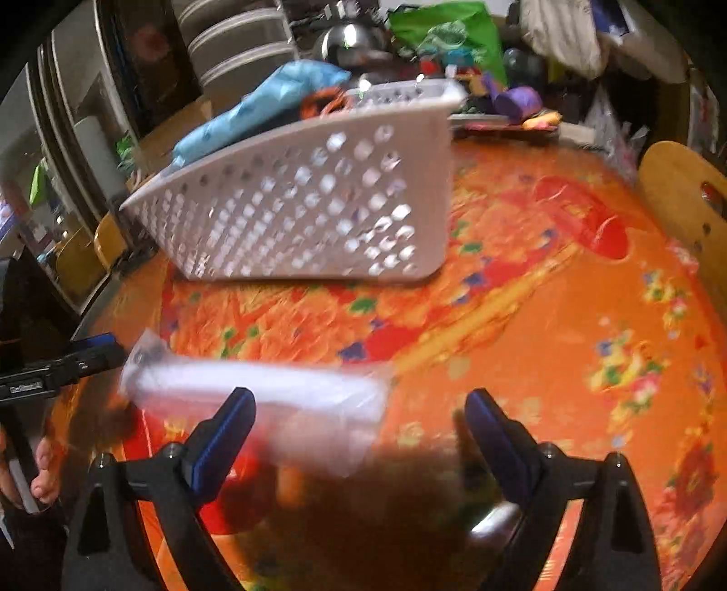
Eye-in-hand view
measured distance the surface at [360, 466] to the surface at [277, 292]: 15 cm
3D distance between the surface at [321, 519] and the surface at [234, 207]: 19 cm
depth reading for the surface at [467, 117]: 37 cm
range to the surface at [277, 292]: 23 cm
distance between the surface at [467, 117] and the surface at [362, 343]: 44 cm
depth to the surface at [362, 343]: 18 cm
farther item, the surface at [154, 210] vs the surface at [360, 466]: The surface at [154, 210]
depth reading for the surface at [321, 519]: 11 cm
